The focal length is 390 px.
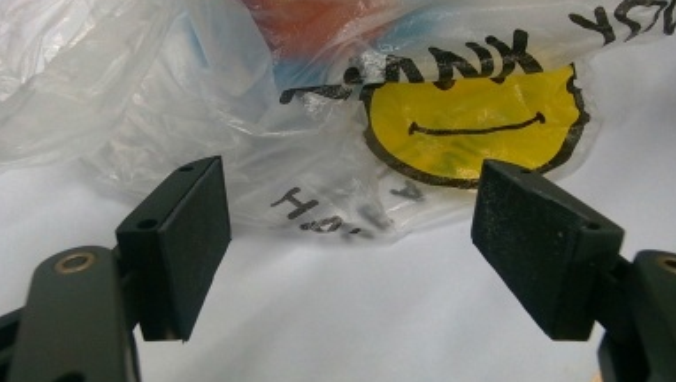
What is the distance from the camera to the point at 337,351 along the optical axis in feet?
0.472

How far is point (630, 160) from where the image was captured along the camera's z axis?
225 millimetres

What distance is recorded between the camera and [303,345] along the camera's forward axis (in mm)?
143

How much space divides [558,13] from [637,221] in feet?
0.375

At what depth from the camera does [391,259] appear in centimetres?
16.9

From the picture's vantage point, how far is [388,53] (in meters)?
0.150

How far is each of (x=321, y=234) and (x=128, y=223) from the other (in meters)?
0.104

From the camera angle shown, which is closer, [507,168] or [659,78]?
[507,168]

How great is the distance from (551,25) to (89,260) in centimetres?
18.8

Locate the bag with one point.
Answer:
[216, 94]

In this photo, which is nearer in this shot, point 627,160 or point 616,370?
point 616,370

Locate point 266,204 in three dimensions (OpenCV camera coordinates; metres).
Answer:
(-0.033, 0.006, 0.175)

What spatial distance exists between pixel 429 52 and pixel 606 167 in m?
0.138

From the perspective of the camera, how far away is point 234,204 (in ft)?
0.569

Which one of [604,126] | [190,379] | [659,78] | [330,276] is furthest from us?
[659,78]

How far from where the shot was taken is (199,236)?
0.086 metres

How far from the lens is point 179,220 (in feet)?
0.252

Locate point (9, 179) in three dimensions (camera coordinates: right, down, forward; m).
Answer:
(-0.149, -0.005, 0.168)
